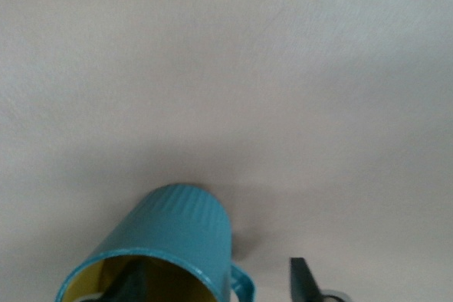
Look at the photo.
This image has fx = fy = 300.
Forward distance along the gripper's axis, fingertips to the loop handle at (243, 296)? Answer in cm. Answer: The loop handle at (243, 296) is 3.3 cm ahead.
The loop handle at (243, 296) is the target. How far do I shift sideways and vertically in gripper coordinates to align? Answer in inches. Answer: Go 0.6 in to the right and 1.5 in down.
